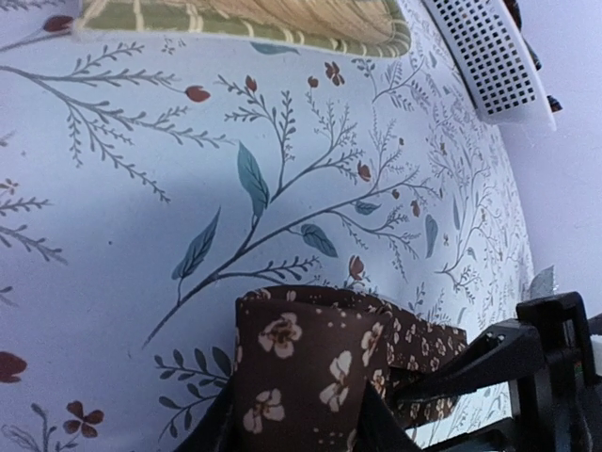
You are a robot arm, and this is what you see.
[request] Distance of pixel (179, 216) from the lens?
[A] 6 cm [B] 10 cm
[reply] B
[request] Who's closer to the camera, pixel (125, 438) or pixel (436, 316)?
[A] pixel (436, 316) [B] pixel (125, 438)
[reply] B
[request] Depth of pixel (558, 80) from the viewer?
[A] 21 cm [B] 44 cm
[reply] B
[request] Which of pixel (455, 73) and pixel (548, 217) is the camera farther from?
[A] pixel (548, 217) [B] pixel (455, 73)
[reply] A
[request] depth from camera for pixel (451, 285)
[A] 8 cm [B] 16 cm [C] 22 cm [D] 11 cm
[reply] C
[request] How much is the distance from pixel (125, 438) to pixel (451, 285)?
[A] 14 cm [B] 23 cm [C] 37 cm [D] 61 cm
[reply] B
